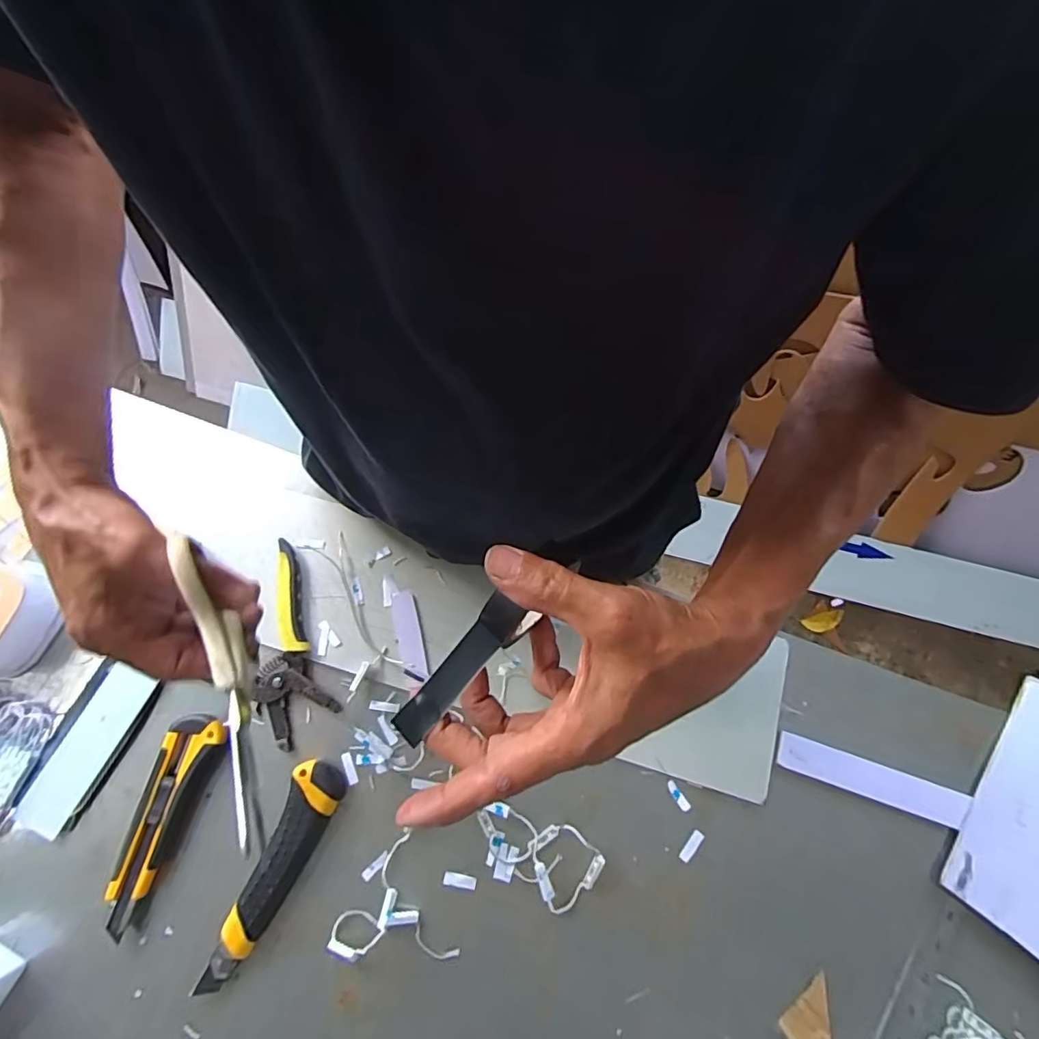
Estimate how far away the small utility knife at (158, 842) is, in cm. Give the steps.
Edges: (211, 717), (107, 932)
True size across the view ~ 18.7 cm
Size in the image = sqrt((211 - 107)**2 + (932 - 717)**2) = 239 px
Focal length ~ 550 px
Distance = focal length * true size / size in the image = 550 * 18.7 / 239 = 43.0 cm
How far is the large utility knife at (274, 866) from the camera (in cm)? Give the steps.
Edges: (323, 760), (217, 990)
True size across the view ~ 19.3 cm
Size in the image = sqrt((323 - 217)**2 + (990 - 760)**2) = 253 px
Distance = focal length * true size / size in the image = 550 * 19.3 / 253 = 42.0 cm
